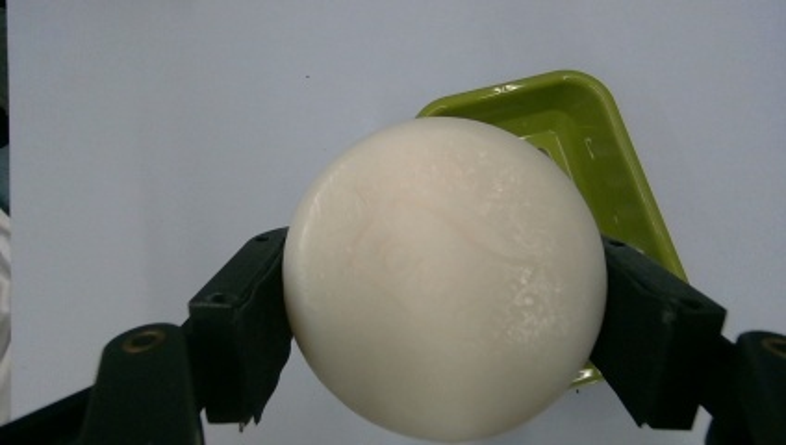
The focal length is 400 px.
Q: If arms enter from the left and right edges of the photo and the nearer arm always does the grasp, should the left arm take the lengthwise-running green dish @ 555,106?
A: no
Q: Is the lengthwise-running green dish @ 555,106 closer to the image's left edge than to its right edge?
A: no
